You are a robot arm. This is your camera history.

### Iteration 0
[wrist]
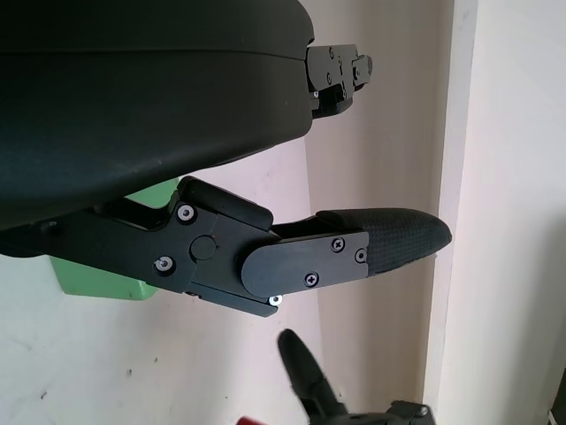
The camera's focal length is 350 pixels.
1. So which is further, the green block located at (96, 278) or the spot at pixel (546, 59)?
the spot at pixel (546, 59)
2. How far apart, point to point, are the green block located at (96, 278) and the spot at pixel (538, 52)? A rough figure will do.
about 53 cm

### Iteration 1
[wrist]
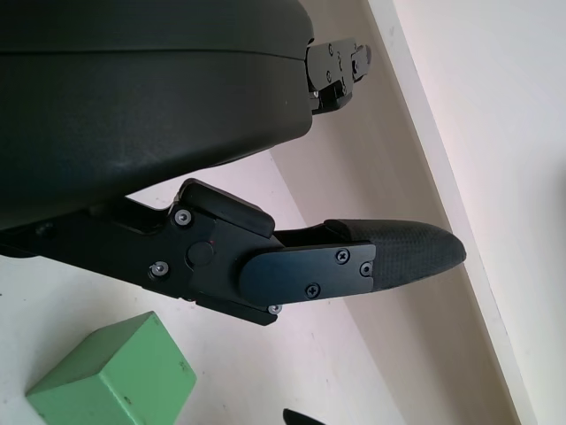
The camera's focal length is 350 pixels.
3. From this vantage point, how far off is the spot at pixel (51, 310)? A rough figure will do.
about 17 cm
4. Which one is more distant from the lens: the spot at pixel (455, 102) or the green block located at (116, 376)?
the spot at pixel (455, 102)

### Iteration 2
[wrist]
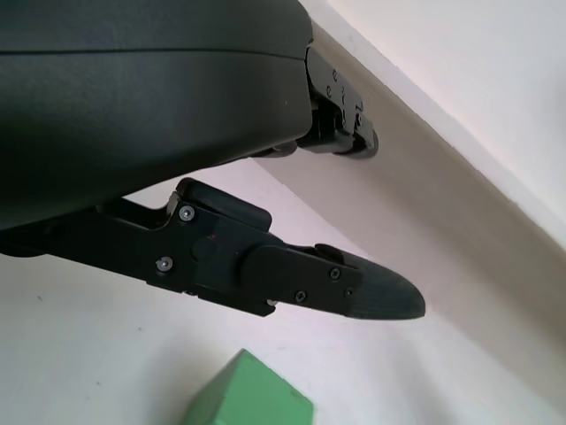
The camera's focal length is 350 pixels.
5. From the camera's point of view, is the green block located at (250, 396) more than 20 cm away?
no
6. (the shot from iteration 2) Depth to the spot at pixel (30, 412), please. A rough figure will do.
about 14 cm
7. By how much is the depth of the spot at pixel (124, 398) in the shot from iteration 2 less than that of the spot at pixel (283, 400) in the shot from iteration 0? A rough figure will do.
25 cm
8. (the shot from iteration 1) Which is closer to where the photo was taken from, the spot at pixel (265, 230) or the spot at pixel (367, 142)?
the spot at pixel (265, 230)
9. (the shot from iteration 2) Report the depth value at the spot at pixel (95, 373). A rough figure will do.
about 16 cm
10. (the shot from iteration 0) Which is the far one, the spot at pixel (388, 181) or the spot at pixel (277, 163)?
the spot at pixel (388, 181)
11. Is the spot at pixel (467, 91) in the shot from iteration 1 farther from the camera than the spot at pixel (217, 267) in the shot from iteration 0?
yes
